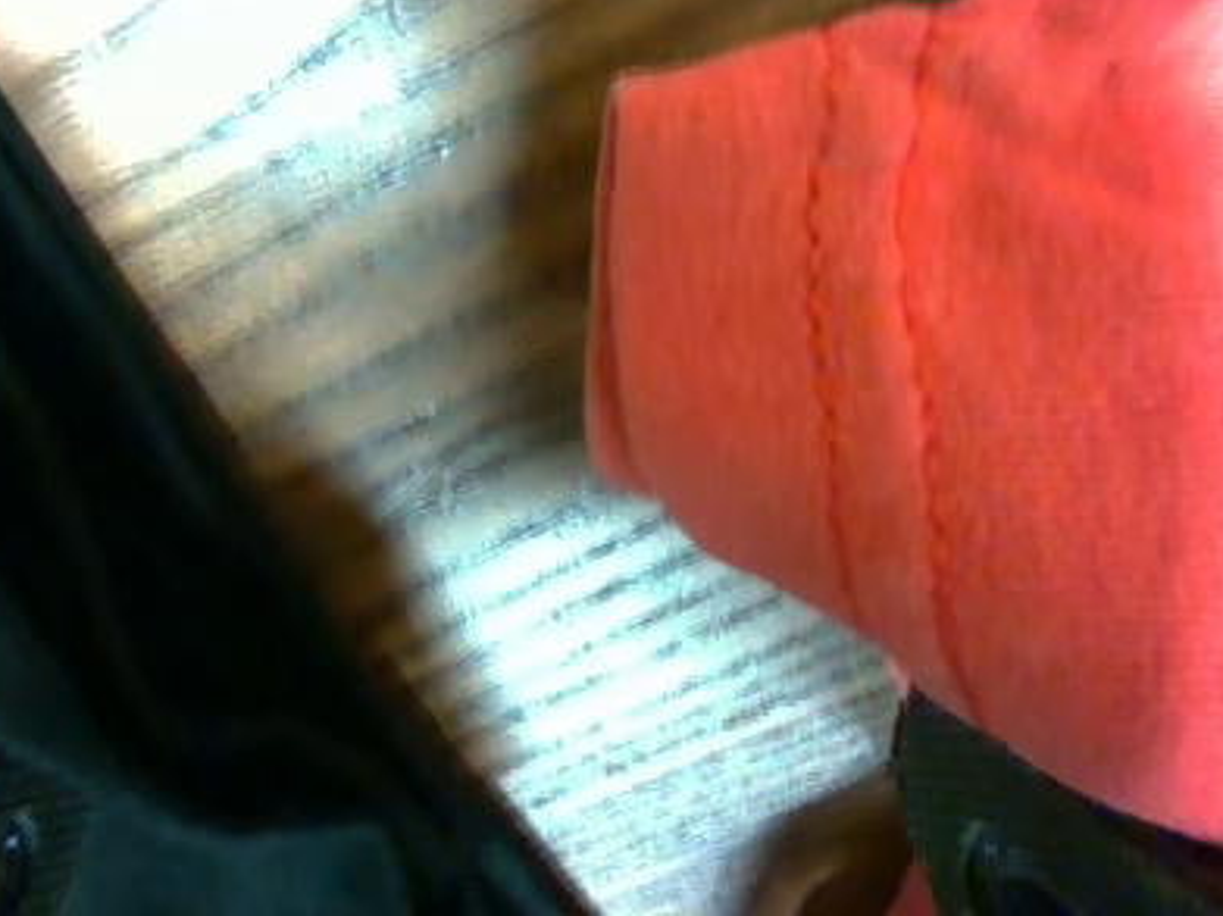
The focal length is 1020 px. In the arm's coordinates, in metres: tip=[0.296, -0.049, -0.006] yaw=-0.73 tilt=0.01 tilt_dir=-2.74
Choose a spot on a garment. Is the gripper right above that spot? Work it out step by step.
Garment: at (1052, 304)
Going straight down, the gripper lands at: (496, 693)
Offset right in the image ≈ 0.032 m
Offset up in the image ≈ 0.050 m
Image right, in the arm's axes = (cos(yaw), sin(yaw)) = (cos(-0.73), sin(-0.73)) = (0.745, -0.667)
Image up, in the arm's axes = (-sin(yaw), cos(yaw)) = (0.667, 0.745)
Move = offset right × image right + offset up × image up = 0.032 × (0.745, -0.667) + 0.050 × (0.667, 0.745) = (0.057, 0.016) m
Goal = tip + move = (0.296, -0.049) + (0.057, 0.016) = (0.353, -0.033) m
Length of the move = √(0.057² + 0.016²) = 0.059 m
Lined up (within 0.02 m)? 0.059 ≥ 0.02, so no
